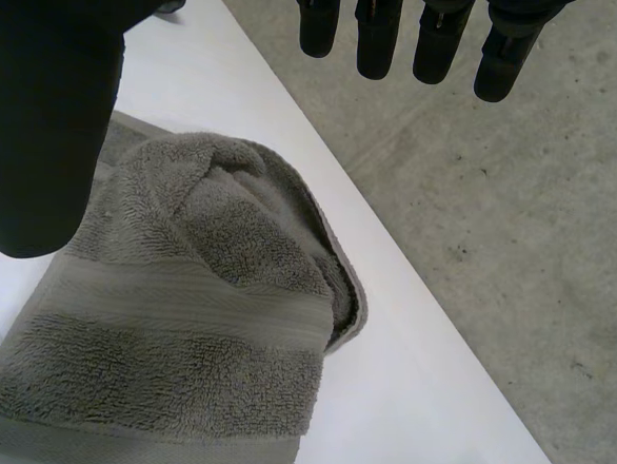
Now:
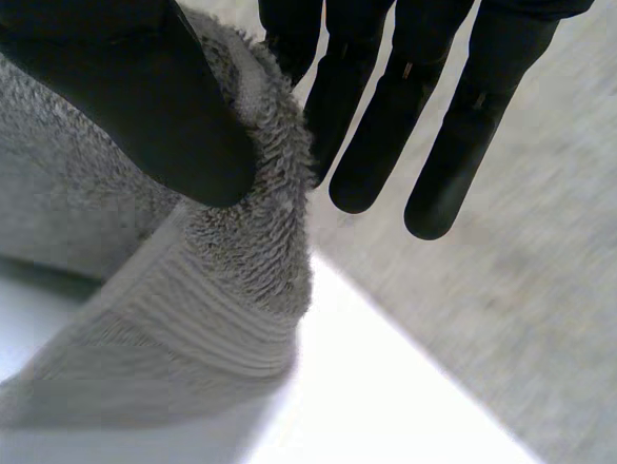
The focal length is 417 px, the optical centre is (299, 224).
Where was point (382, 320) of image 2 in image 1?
[468, 352]
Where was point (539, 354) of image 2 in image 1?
[614, 423]
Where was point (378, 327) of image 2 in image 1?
[463, 359]
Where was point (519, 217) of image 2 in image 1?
out of view
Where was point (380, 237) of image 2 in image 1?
[482, 280]
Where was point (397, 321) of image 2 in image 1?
[481, 355]
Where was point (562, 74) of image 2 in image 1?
out of view
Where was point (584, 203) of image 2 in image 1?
out of view
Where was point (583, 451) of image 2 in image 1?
out of view
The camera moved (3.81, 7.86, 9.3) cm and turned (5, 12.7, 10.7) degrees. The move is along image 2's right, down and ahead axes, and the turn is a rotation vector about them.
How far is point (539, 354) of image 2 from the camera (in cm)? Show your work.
In image 1: (614, 423)
Lens distortion: small
Without the rotation = (614, 423) rotated by (-5, -12.7, -10.7) degrees = (526, 390)
Shift in y = 390 − 354 = 36 px
Pixels from centre = 390 − 224 = 166 px
Depth = (focal length × move down − pixels from centre × move ahead) / shift = (417 × 7.86 − 166 × 9.3) / 36 = (3277.62 − 1543.8) / 36 = 1733.82 / 36 = 48.2 cm
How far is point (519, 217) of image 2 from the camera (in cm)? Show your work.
In image 1: out of view, so can't triangulate
Estimated depth ≈ 48.3 cm
